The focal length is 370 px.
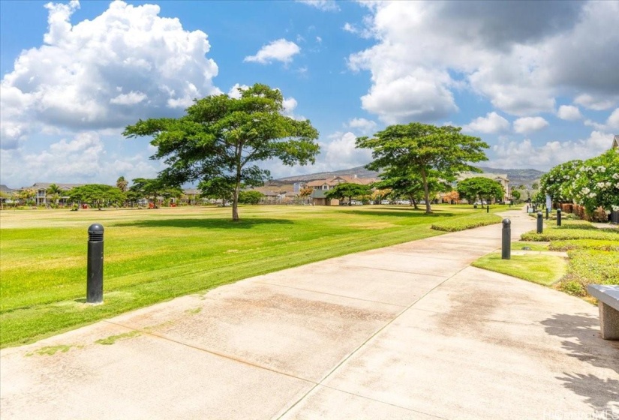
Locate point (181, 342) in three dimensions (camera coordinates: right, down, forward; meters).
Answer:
(-1.42, 1.48, 4.12)

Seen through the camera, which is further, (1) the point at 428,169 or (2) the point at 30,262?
(1) the point at 428,169

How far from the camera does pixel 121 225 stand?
2688 centimetres

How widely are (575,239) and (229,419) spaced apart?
14.3 meters

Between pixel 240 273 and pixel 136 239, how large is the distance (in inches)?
470

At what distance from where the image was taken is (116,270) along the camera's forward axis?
1016cm

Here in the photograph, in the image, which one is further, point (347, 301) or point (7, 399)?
point (347, 301)

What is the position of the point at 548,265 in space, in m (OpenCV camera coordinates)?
(5.61, 1.30, 8.70)

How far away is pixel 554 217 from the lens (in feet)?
99.3

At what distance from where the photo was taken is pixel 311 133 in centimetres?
3102

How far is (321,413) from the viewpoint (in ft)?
9.31

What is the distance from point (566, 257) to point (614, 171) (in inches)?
333

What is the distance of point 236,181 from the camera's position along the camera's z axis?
28.5 meters

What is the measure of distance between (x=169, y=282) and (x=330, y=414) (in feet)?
16.9

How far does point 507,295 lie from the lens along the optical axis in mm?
6164

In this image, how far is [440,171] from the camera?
130ft

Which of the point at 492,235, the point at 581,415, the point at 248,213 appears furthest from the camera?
the point at 248,213

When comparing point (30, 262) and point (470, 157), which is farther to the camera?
point (470, 157)

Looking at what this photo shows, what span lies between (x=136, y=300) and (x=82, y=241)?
13.9 metres

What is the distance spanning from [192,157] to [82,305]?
22.6 metres

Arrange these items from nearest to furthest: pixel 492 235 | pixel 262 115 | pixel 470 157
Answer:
1. pixel 492 235
2. pixel 262 115
3. pixel 470 157

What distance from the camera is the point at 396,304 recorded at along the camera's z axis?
5.62 meters

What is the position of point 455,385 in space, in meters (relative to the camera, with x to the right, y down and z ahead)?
(1.28, 1.53, 3.23)
